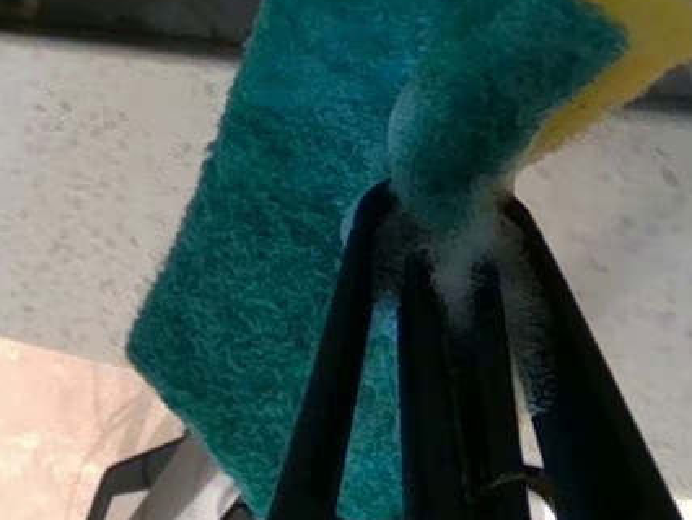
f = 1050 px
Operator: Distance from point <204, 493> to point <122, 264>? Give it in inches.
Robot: Approximately 28.4 inches
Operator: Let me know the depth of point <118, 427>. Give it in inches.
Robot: Approximately 50.4 inches
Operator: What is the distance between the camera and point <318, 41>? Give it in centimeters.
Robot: Approximately 11.6 centimeters
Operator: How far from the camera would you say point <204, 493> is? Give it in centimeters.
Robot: Approximately 101.7 centimeters
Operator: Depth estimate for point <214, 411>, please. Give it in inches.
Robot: Approximately 5.8 inches
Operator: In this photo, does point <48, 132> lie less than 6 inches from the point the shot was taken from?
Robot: No
